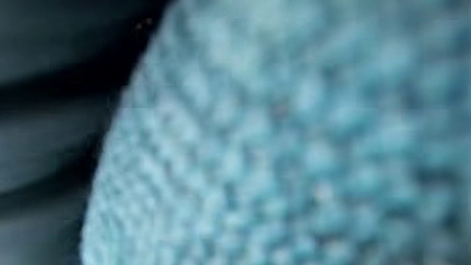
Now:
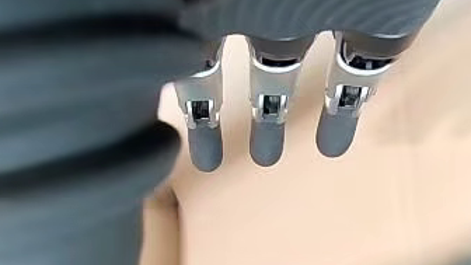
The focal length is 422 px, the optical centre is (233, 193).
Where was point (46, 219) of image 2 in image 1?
moved
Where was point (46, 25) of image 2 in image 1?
on the gripper
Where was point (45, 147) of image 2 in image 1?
moved
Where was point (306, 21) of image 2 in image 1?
moved
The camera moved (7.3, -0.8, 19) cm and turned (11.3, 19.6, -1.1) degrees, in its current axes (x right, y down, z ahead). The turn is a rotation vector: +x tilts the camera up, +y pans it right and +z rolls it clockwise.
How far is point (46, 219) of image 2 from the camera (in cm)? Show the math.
In image 1: it moved, so can't triangulate
Depth by eye ≈ 5.4 cm
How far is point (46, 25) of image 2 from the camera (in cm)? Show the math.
In image 1: it moves with the camera, so can't triangulate
Depth by eye ≈ 4.5 cm
